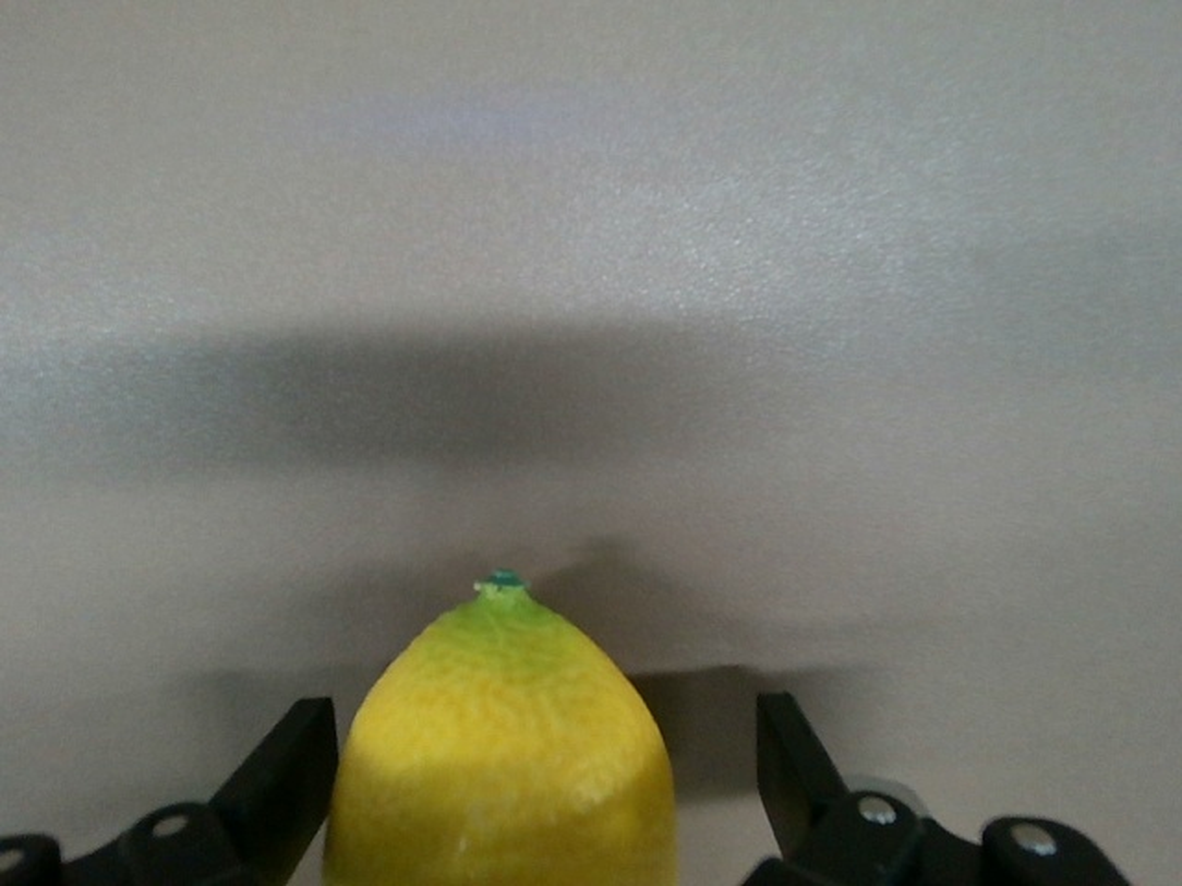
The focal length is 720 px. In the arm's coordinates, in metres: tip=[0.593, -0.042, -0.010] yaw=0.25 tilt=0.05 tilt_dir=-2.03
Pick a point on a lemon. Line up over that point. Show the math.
Lemon: at (501, 757)
Spot straight below the gripper: (548, 705)
Error right in the image ≈ -0.002 m
Error up in the image ≈ 0.022 m (measured parallel to the ground, though from here the point appears below the landing spot)
Image right, in the arm's axes = (cos(yaw), sin(yaw)) = (cos(0.25), sin(0.25)) = (0.969, 0.247)
Image up, in the arm's axes = (-sin(yaw), cos(yaw)) = (-0.247, 0.969)
Move = error right · image right + error up · image up = -0.002 · (0.969, 0.247) + 0.022 · (-0.247, 0.969) = (-0.007, 0.021) m
New position = tip + move = (0.593, -0.042) + (-0.007, 0.021) = (0.586, -0.021) m
Length of the move = √((-0.007)² + 0.021²) = 0.022 m
Lined up already (within 0.02 m)? 0.022 ≥ 0.02, so no
